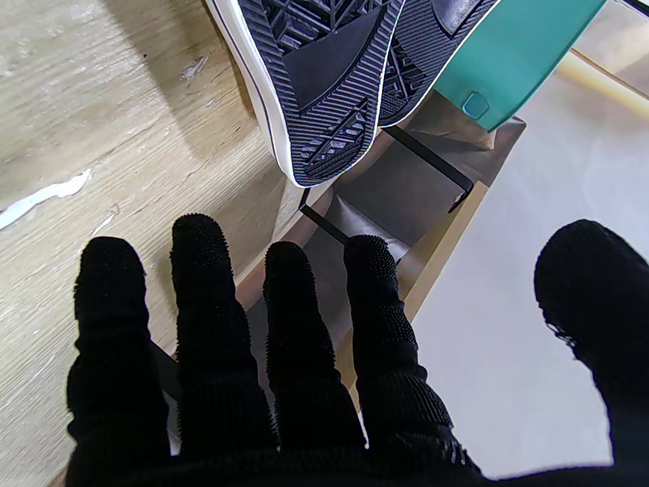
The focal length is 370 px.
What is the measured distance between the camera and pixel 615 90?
890mm

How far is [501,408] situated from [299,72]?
52.2 cm

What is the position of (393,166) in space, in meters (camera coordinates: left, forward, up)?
(-0.122, 0.672, 0.137)

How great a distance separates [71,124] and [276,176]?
0.233m

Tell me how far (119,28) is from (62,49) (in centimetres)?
2.1

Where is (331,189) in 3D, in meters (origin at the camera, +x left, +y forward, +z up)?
(-0.010, 0.613, 0.089)

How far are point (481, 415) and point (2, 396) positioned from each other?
509 mm

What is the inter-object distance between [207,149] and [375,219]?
16.87 inches

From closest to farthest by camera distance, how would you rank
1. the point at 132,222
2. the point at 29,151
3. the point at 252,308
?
the point at 29,151 → the point at 132,222 → the point at 252,308

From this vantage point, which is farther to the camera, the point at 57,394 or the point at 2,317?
the point at 57,394

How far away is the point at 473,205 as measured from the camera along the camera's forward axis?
34.8 cm

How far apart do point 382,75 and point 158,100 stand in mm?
103

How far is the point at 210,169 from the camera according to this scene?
230 millimetres

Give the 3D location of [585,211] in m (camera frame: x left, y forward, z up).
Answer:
(-0.472, 0.705, 0.059)

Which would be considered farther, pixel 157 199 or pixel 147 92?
pixel 157 199

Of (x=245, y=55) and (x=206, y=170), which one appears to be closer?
(x=245, y=55)

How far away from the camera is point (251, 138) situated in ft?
0.829

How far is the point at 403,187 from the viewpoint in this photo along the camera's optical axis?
0.655 m

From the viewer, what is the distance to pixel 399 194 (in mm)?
646

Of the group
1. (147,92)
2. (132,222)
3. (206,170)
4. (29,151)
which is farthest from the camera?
(206,170)

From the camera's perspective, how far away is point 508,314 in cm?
57.6

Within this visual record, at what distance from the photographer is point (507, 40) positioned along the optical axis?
0.387 metres

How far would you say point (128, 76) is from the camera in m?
0.131
